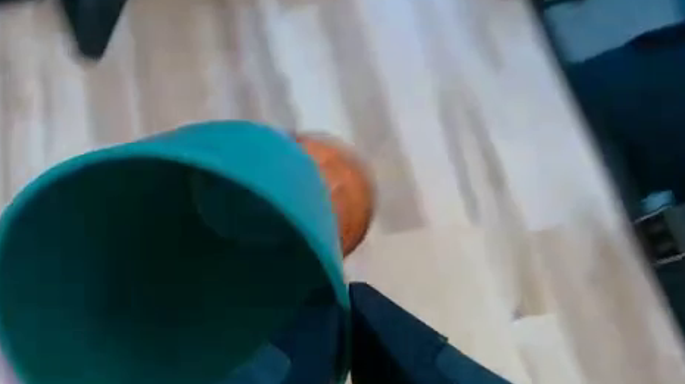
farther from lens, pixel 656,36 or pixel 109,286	pixel 656,36
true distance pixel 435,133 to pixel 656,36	11.1 inches
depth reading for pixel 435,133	19.6 inches
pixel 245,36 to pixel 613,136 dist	15.7 inches
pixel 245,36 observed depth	20.8 inches
